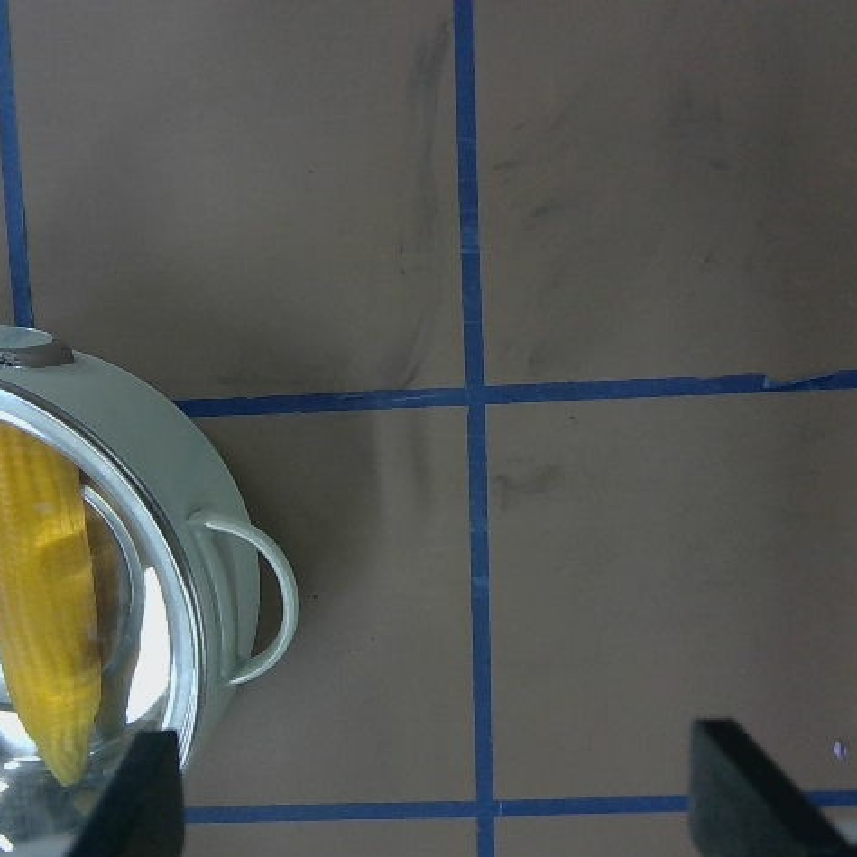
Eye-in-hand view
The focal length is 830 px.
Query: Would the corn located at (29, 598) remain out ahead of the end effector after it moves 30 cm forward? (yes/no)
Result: no
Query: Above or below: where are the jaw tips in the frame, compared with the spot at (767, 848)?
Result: above
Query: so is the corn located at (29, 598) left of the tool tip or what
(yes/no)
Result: yes
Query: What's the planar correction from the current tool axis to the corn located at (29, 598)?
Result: 16.4 cm left; 3.6 cm down
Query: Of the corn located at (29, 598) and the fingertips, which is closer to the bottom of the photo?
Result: the fingertips
